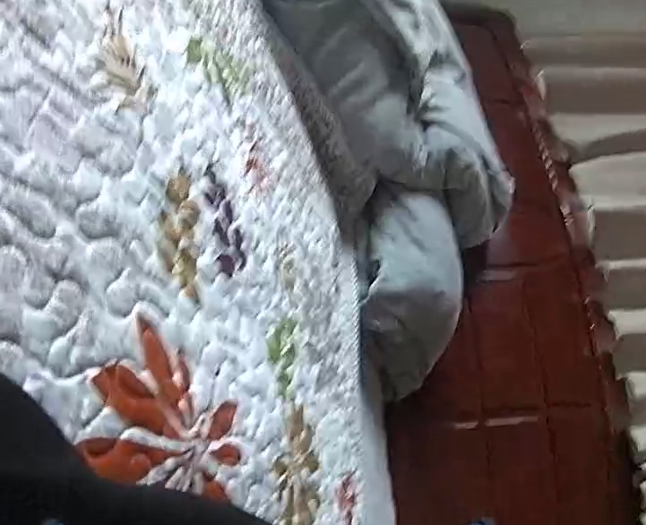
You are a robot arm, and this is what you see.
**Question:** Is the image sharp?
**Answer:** No, the image looks soft and somewhat blurry.

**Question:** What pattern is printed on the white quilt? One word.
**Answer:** Floral

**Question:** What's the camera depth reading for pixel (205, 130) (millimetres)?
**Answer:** approx. 436mm

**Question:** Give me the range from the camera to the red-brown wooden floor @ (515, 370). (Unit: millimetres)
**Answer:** approx. 1197mm

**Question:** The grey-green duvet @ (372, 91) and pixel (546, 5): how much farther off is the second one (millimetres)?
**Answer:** approx. 1027mm

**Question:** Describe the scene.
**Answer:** A white quilted cover with colorful leaves and flowers fills the left side, with bunched grey-green fabric beside it. A shiny red-brown surface with a grid of lines lies to the right, next to pale, folded fabric at the edge. A dark shape covers the lower-left corner.

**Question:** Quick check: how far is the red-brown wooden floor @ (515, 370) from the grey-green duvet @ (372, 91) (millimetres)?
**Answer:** approx. 724mm

